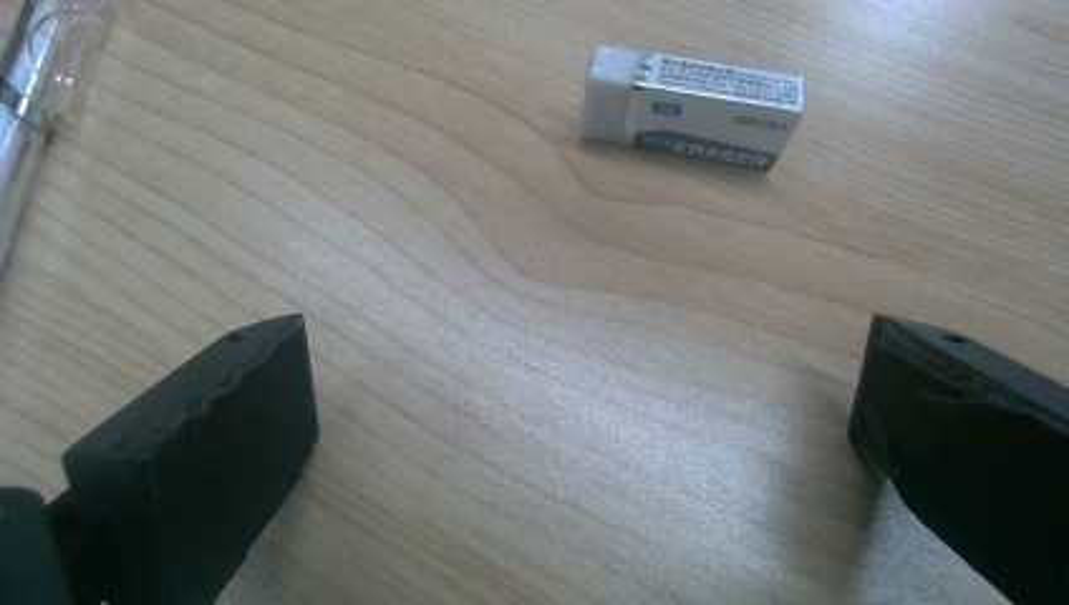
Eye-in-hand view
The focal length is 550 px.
the eraser seen at (694, 109) width (real) (cm): 1.9
the eraser seen at (694, 109) length (cm): 4.2
the eraser seen at (694, 109) z distance from camera (cm): 11.0
